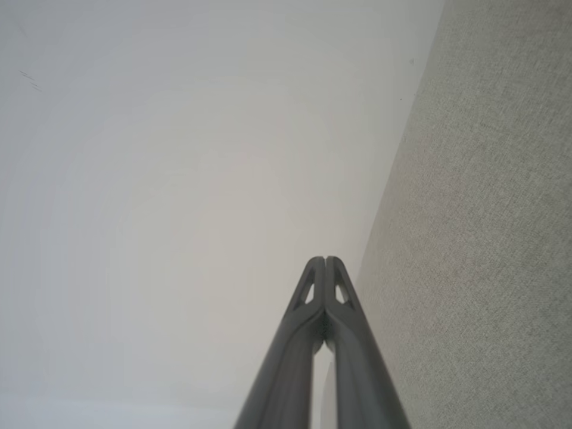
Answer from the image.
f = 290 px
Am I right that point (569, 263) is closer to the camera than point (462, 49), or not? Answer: Yes
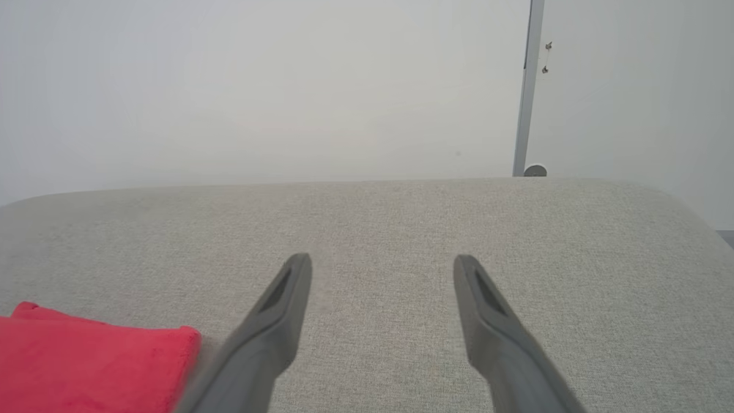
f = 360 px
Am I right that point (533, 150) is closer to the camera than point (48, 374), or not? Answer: No
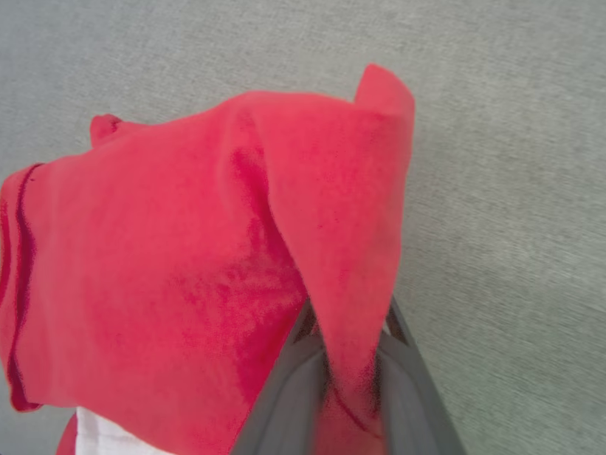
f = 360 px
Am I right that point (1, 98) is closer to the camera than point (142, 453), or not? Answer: No
